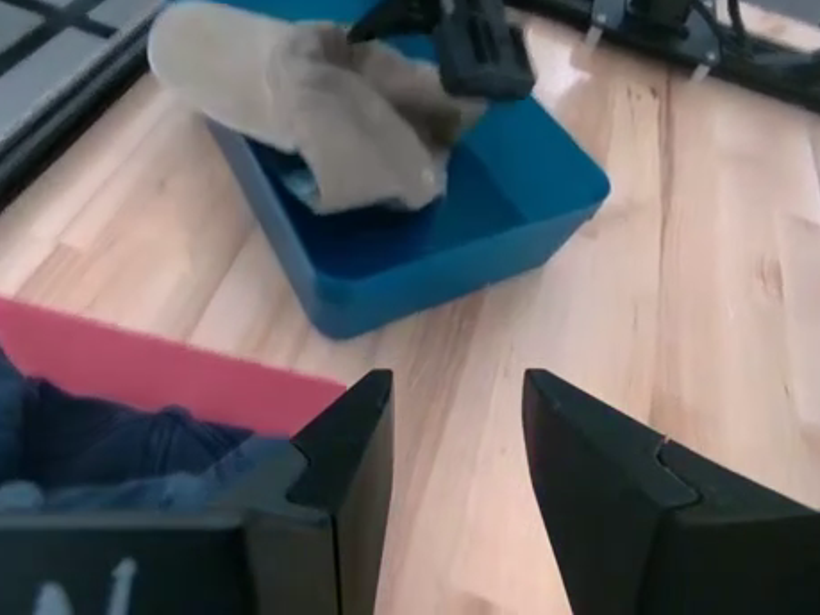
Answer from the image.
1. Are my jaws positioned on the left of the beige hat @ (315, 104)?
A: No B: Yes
A
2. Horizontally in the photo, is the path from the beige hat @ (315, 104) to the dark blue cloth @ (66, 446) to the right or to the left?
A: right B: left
B
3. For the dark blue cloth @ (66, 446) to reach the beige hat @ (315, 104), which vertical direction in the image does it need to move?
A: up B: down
A
